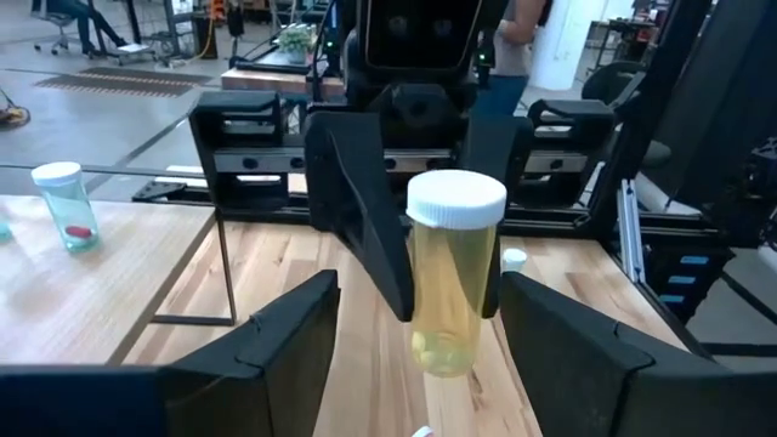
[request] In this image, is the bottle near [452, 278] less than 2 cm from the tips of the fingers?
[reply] Yes.
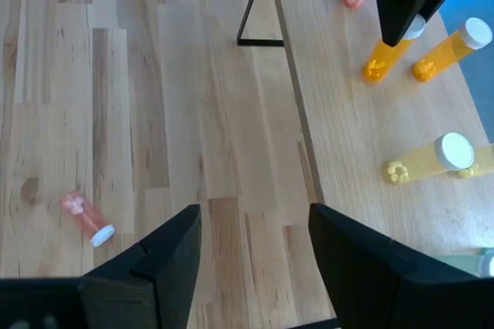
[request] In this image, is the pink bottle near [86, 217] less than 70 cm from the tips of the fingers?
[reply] Yes.
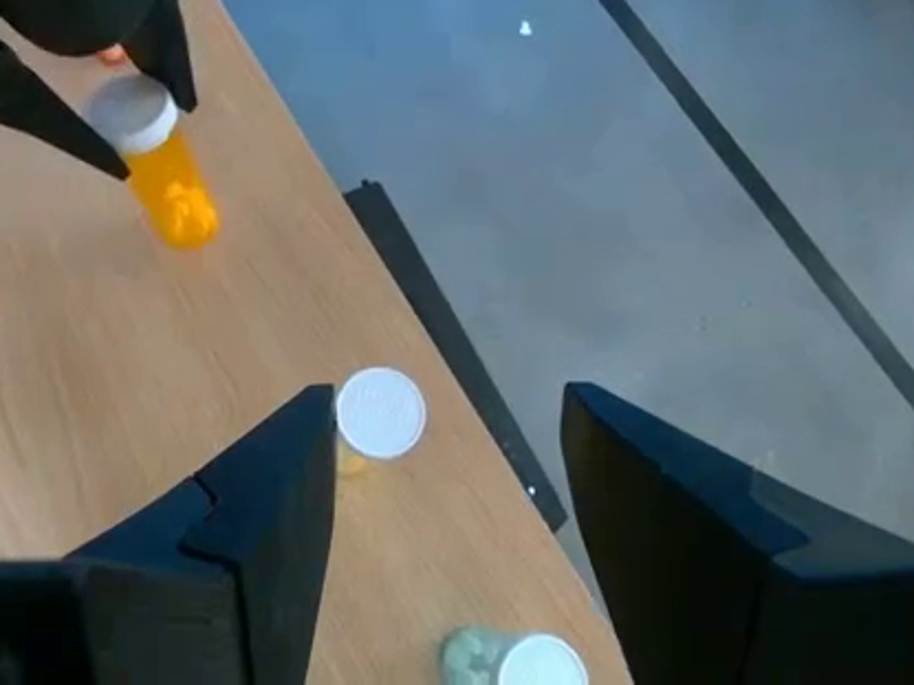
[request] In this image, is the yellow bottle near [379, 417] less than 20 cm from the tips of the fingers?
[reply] Yes.
